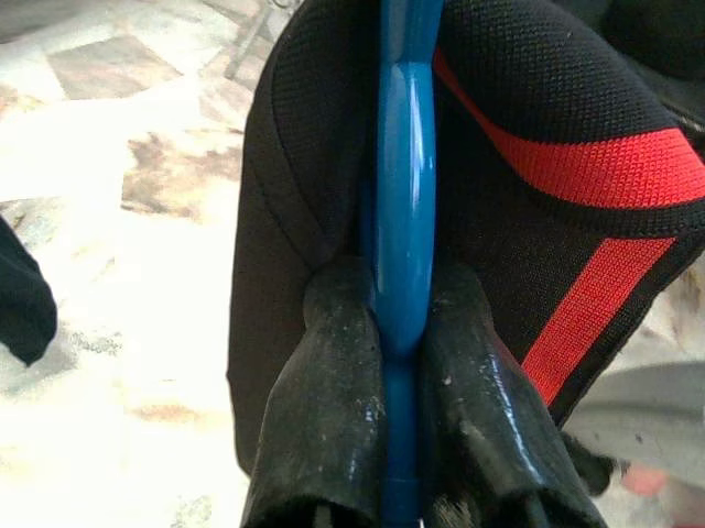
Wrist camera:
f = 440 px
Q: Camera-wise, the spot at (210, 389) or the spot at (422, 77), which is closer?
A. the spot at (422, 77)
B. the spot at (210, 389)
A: A. the spot at (422, 77)
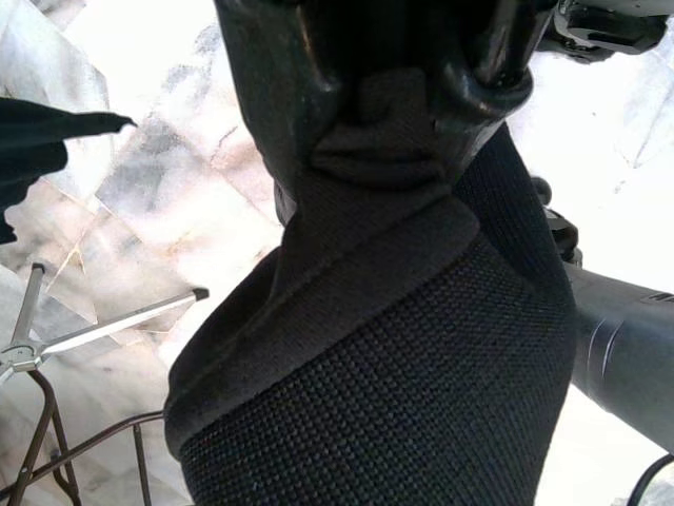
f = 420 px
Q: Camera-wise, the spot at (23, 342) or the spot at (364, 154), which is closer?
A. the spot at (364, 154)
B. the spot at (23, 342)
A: A. the spot at (364, 154)
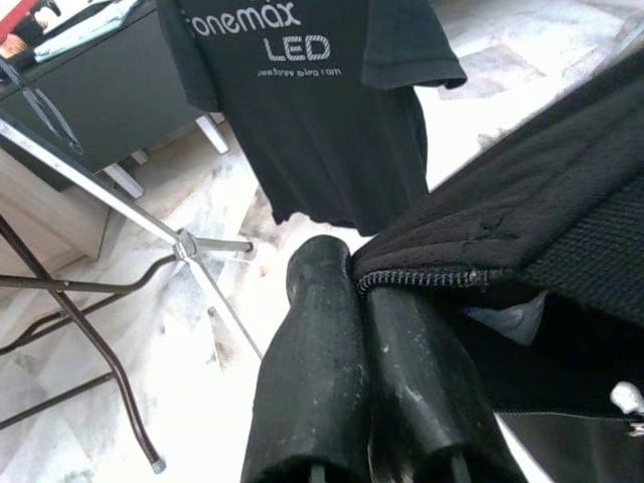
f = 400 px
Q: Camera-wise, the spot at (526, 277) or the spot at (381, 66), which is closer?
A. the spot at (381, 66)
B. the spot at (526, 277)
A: B. the spot at (526, 277)
